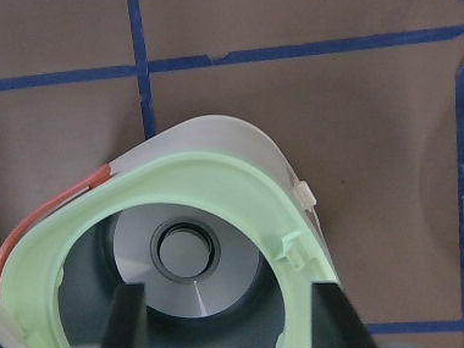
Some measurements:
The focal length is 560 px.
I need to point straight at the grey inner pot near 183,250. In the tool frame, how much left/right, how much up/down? Left 1.5 cm; down 7.2 cm.
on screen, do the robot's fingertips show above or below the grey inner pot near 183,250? Below.
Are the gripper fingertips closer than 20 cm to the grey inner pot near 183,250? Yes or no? No.
